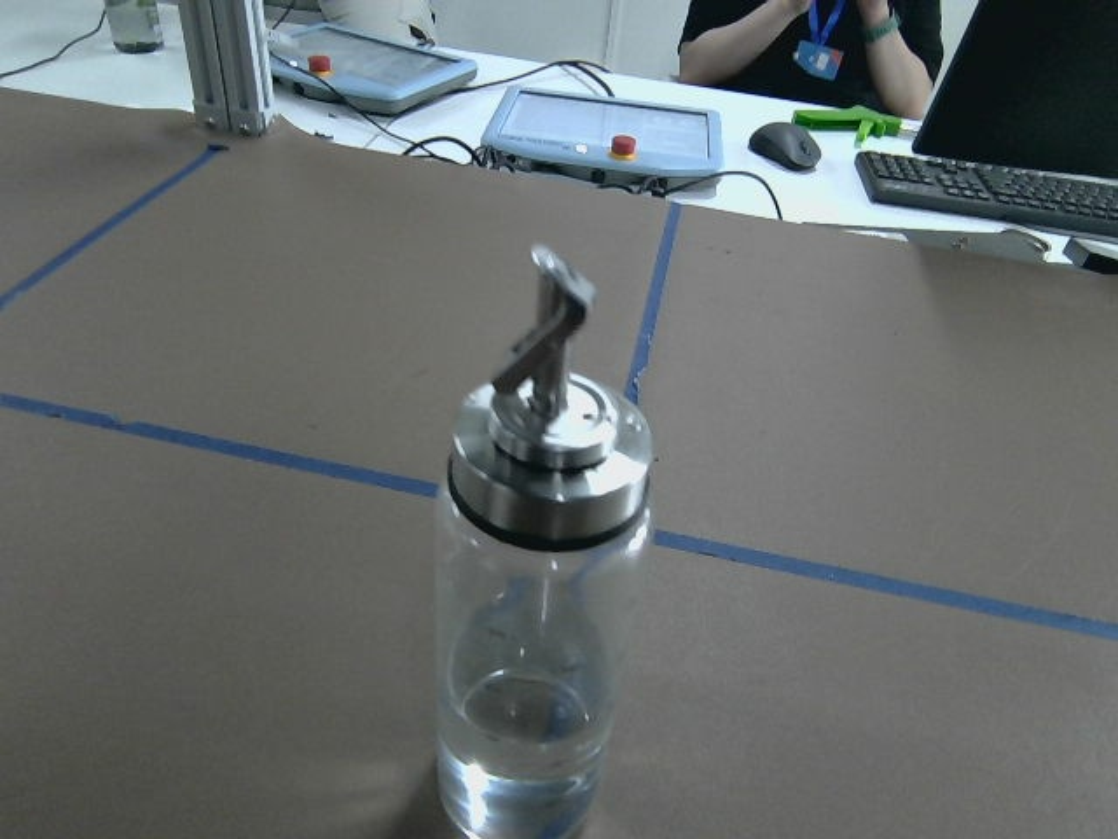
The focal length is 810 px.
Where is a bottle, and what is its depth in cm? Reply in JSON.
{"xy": [542, 507], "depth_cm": 19.2}
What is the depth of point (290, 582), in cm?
36.2
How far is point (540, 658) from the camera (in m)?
0.22
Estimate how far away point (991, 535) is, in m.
0.43
